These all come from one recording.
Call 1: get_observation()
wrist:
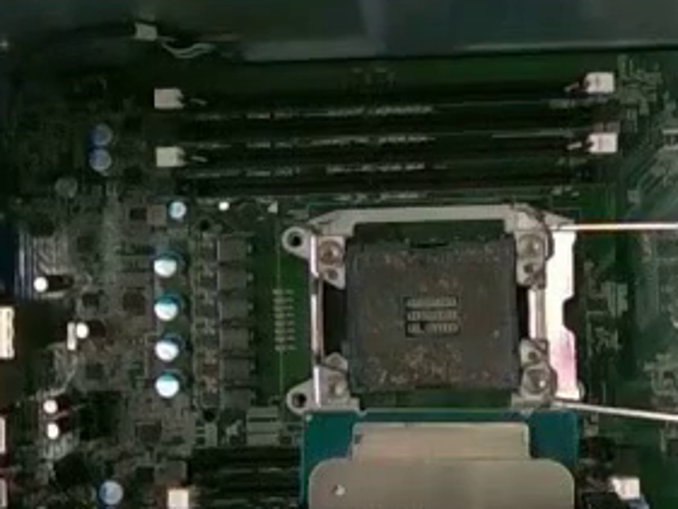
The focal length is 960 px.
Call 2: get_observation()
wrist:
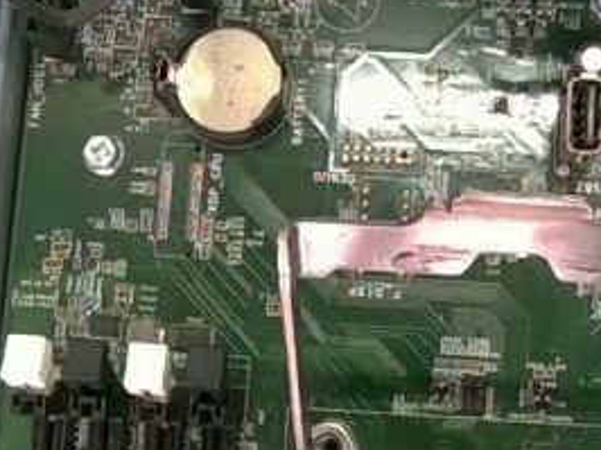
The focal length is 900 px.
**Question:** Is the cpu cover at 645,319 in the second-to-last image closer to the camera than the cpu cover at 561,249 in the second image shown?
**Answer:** no

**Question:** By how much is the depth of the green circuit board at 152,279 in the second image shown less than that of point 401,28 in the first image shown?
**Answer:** 12.5 cm

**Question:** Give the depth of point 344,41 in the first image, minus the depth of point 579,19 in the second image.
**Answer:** 15.3 cm

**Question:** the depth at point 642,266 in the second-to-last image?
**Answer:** approx. 33.3 cm

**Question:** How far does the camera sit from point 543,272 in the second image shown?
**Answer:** approx. 16.3 cm

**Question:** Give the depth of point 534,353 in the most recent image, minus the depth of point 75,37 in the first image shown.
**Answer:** -13.0 cm

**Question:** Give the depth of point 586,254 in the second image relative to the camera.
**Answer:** approx. 16.0 cm

